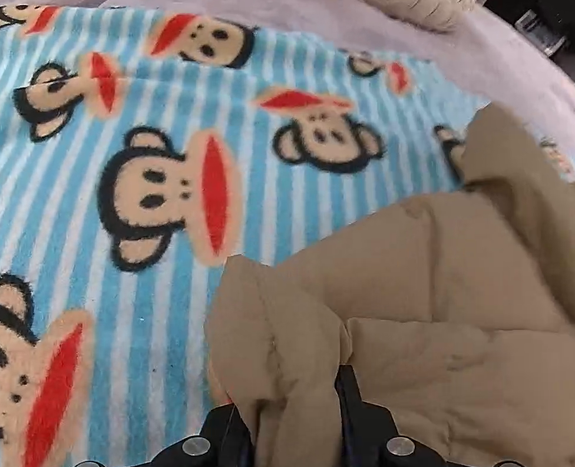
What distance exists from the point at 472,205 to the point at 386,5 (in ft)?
1.276

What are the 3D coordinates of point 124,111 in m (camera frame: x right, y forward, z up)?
(-0.089, 0.179, 0.069)

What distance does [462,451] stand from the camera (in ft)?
0.344

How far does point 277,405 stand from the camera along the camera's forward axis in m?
0.091

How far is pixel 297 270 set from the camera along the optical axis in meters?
0.141

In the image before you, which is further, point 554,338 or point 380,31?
point 380,31

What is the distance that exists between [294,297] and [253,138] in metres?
0.113

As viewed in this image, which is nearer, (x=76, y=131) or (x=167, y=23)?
(x=76, y=131)

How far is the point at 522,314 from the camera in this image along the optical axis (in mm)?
146

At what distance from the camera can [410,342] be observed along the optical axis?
12.5 centimetres

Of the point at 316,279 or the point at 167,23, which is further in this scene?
the point at 167,23

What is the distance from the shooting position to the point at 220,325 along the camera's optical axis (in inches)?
4.07

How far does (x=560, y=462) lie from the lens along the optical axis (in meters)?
0.104

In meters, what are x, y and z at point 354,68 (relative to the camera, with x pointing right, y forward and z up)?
(0.051, 0.261, 0.131)

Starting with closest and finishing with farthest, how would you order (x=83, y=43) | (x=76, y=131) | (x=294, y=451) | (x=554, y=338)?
(x=294, y=451) < (x=554, y=338) < (x=76, y=131) < (x=83, y=43)

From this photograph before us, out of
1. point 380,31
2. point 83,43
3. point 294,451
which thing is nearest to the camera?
point 294,451

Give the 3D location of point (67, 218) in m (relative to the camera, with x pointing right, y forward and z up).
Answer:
(-0.098, 0.142, 0.010)

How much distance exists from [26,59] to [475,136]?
0.292 meters

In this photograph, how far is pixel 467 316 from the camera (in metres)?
0.136

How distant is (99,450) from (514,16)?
1919 millimetres

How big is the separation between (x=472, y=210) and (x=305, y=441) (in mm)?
138

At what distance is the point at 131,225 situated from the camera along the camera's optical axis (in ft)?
0.495

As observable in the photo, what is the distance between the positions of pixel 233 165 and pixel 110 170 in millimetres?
63
